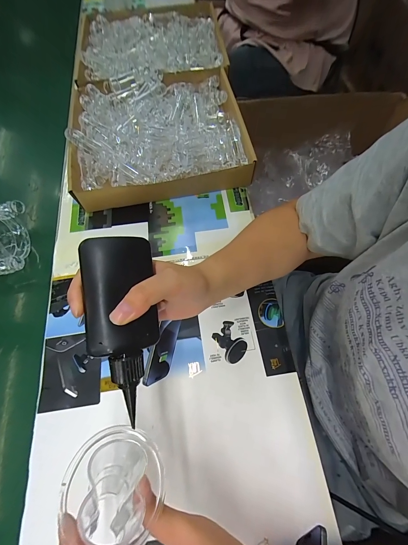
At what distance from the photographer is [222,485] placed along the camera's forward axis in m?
0.286

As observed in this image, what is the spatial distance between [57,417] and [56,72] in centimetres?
122.7

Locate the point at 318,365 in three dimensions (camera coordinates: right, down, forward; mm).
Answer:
(189, 154, 418)

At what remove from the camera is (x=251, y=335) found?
0.351 m

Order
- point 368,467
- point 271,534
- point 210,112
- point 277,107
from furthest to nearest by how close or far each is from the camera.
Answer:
1. point 277,107
2. point 210,112
3. point 368,467
4. point 271,534

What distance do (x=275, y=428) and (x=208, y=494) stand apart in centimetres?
10.2

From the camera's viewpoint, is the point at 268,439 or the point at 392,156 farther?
the point at 268,439

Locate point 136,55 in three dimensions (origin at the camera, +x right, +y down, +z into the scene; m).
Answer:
(-0.150, -0.479, 0.550)

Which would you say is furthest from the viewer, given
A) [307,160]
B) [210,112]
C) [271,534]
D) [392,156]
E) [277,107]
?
[307,160]

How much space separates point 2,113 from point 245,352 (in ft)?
4.210

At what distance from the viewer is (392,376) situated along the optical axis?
250mm

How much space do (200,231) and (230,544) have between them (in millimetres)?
357

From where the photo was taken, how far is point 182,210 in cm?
43.8

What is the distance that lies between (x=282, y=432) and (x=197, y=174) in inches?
14.70

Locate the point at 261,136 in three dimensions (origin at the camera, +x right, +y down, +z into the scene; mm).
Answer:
(181, -427, 787)

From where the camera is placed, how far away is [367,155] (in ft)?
0.892

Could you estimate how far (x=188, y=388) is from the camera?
324mm

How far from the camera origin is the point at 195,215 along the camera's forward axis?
1.420 feet

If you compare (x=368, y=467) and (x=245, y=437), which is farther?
(x=368, y=467)

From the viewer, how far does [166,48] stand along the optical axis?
52.8 cm

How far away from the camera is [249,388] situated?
323 millimetres

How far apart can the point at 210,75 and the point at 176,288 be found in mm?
524

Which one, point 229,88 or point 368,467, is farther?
point 229,88
